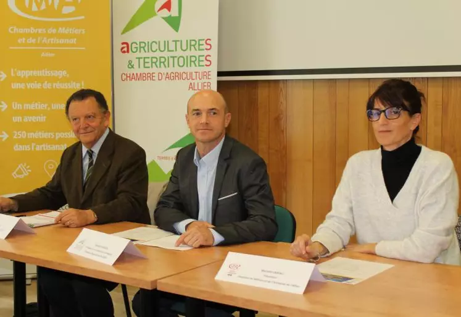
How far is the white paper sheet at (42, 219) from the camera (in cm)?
303.7
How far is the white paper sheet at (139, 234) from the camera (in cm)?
271.3
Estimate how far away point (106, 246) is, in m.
2.277
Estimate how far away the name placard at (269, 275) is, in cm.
187.1
